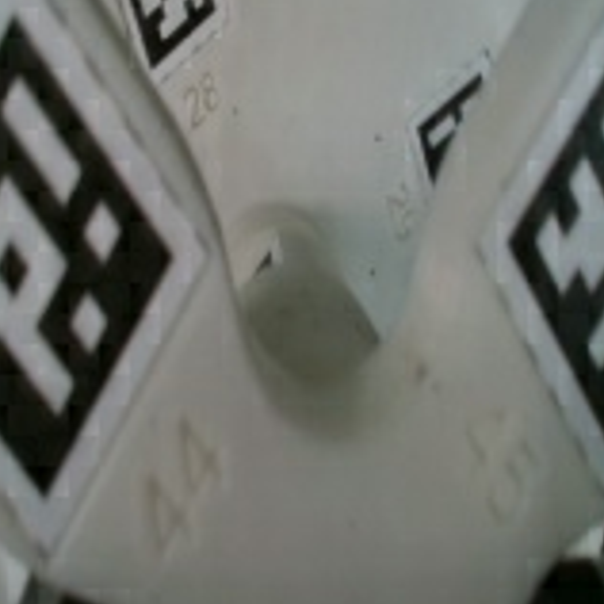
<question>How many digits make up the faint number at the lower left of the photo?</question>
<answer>Two digits</answer>
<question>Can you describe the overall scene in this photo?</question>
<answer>The photo is a blurry close-up of pale, whitish surfaces with a rounded, U-shaped dip in the middle. Black-and-white square markers are stuck on them, some cut off by the photo's edges. Faint numbers are printed near the markers.</answer>
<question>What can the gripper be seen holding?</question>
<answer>Nothing that can be seen</answer>
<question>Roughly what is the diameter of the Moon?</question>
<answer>The Moon is about 3,474 kilometres in diameter.</answer>
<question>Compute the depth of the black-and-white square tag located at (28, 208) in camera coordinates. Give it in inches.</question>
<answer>2.2 inches</answer>
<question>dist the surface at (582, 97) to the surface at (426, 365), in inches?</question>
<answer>0.9 inches</answer>
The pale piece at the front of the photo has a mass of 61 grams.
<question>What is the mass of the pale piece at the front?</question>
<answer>Its mass is 61 grams.</answer>
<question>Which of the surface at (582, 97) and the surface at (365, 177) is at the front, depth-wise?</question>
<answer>The surface at (582, 97)</answer>
